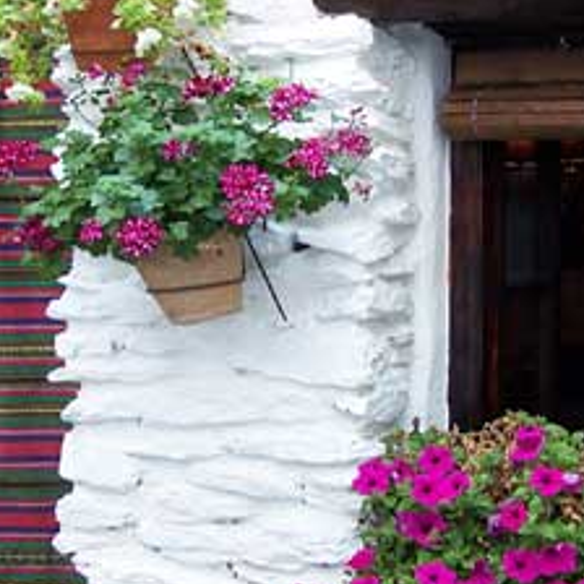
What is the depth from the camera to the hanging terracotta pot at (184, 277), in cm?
248.8
